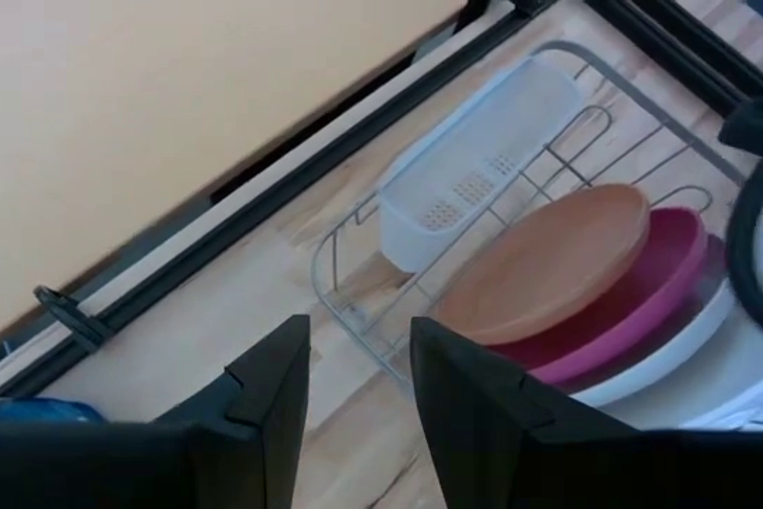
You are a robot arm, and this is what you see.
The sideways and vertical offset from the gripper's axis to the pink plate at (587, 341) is 162 mm right and 94 mm down.
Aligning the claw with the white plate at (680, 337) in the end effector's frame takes 202 mm right and 79 mm down.
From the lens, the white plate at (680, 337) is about 267 mm away.
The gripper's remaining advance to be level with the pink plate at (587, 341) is 161 mm.
